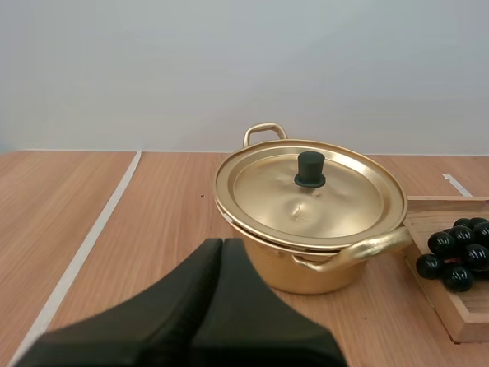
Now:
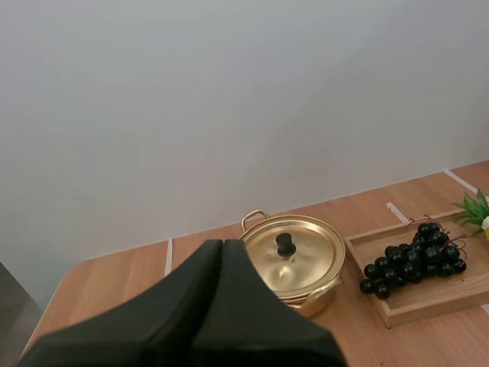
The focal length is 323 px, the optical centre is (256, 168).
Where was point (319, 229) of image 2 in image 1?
[364, 170]
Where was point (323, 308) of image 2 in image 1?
[345, 285]
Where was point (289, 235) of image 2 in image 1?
[320, 156]
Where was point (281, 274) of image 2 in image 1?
[297, 211]
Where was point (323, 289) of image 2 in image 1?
[376, 243]
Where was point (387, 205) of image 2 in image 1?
[444, 176]
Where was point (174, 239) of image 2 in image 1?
[144, 152]
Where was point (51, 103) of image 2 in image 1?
out of view
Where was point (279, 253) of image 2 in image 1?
[297, 182]
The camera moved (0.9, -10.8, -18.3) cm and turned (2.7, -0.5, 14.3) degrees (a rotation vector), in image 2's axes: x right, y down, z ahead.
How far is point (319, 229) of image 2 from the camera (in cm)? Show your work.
In image 1: (364, 170)
Lens distortion: small
With the camera's turn undone = (364, 170) rotated by (-2.7, 0.5, -14.3) degrees = (366, 158)
Shift in y = 158 − 229 = -71 px
Pixels from centre = 158 − 168 = -10 px
Depth = (focal length × move down − pixels from centre × move ahead) ÷ shift = (323 × (-10.8) − (-10) × (-18.3)) ÷ (-71) = (-3488.4 − 183) ÷ (-71) = -3671.4 ÷ (-71) = 51.7 cm
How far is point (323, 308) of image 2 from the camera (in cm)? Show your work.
In image 1: (345, 285)
Lens distortion: small
With the camera's turn undone = (345, 285) rotated by (-2.7, 0.5, -14.3) degrees = (378, 276)
Shift in x = 378 − 323 = 55 px
Pixels from centre = 378 − 256 = 122 px
Depth = (focal length × move right − pixels from centre × move ahead) ÷ shift = (323 × 0.9 − 122 × (-18.3)) ÷ 55 = (290.7 − (-2232.6)) ÷ 55 = 2523.3 ÷ 55 = 45.9 cm
